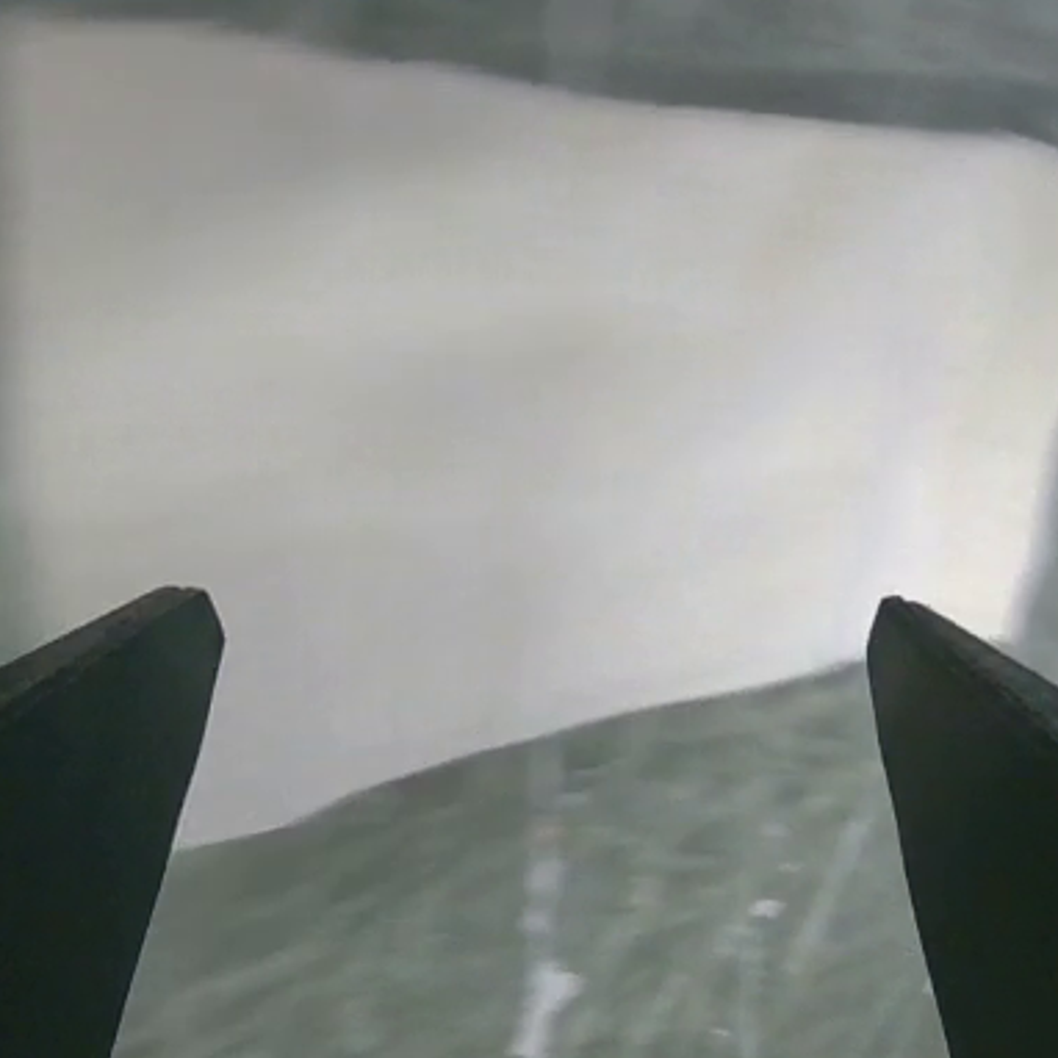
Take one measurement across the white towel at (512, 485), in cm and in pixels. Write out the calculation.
Physical span: about 16.6 cm
Edge pixels: (476, 749), (566, 96)
Span in pixels = sqrt((566 - 476)^2 + (749 - 96)^2) = 659 px
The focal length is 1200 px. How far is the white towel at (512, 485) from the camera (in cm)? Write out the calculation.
Distance from the camera = focal length * physical span / span in pixels = 1200 * 16.6 / 659 = 30.2 cm
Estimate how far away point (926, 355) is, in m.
0.355
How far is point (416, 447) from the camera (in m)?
0.284
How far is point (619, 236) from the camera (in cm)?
29.4
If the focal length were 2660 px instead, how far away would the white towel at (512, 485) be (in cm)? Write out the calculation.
Distance from the camera = focal length * physical span / span in pixels = 2660 * 16.6 / 659 = 67.0 cm
